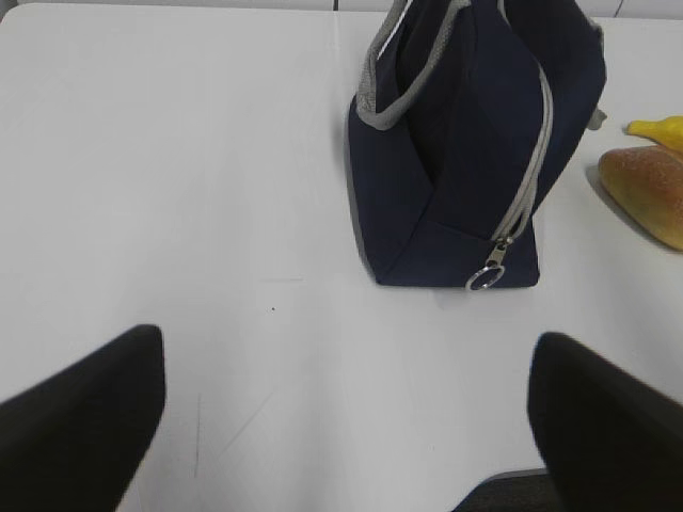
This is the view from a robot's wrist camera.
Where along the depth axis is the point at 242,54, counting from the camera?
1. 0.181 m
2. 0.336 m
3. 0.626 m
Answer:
3.
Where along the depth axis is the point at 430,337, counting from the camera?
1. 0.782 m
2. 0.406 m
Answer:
2.
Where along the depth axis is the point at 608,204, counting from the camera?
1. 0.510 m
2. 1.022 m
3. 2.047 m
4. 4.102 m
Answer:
1.
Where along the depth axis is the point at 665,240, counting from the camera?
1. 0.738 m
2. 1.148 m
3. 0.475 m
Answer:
3.
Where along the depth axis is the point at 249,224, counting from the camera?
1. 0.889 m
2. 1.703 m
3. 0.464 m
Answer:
3.
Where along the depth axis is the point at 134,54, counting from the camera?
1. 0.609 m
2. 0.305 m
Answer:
1.
